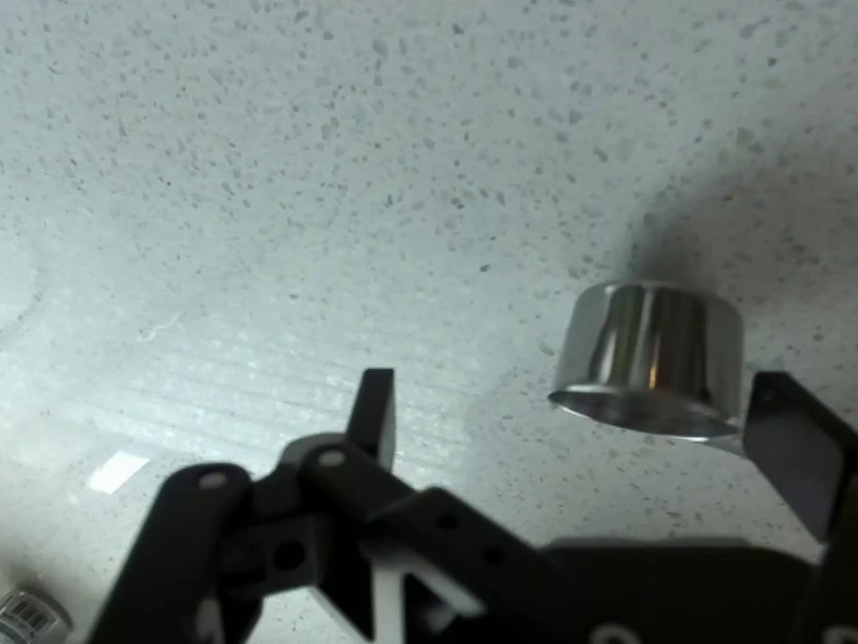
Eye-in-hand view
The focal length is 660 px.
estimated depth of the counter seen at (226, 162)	23.7cm
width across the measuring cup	4.8cm
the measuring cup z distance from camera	16.7cm
